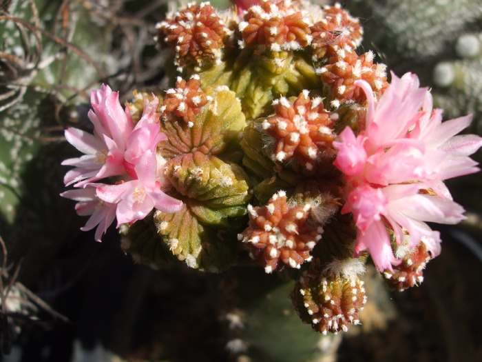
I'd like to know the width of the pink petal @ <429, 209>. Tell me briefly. About 4 mm across.
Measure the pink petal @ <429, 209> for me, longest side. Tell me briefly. Around 10 mm, longest side.
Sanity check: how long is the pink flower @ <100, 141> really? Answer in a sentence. I'd guess 15 mm.
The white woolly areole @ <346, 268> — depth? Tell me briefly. 103 mm from the camera.
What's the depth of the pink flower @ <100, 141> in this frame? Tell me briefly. Roughly 108 mm.
